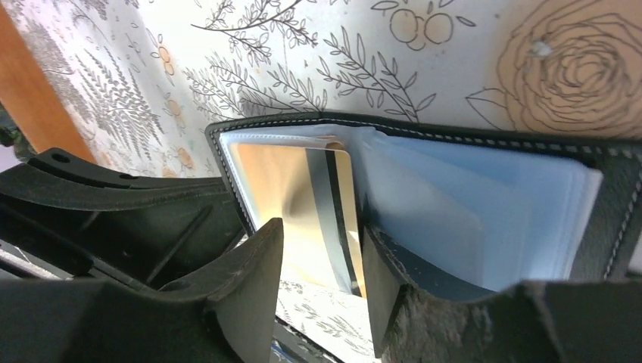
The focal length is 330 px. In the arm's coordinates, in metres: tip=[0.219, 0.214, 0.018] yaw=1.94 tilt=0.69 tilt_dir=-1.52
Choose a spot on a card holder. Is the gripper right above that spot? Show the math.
Card holder: at (612, 231)
Going straight down, the gripper lands at: (322, 225)
Error right in the image ≈ 0.089 m
Error up in the image ≈ 0.044 m
Image right, in the arm's axes = (cos(yaw), sin(yaw)) = (cos(1.94), sin(1.94)) = (-0.361, 0.933)
Image up, in the arm's axes = (-sin(yaw), cos(yaw)) = (-0.933, -0.361)
Move = error right × image right + error up × image up = 0.089 × (-0.361, 0.933) + 0.044 × (-0.933, -0.361) = (-0.073, 0.067) m
Goal = tip + move = (0.219, 0.214) + (-0.073, 0.067) = (0.146, 0.281) m
Length of the move = √((-0.073)² + 0.067²) = 0.099 m
Lined up (within 0.02 m)? 0.099 ≥ 0.02, so no
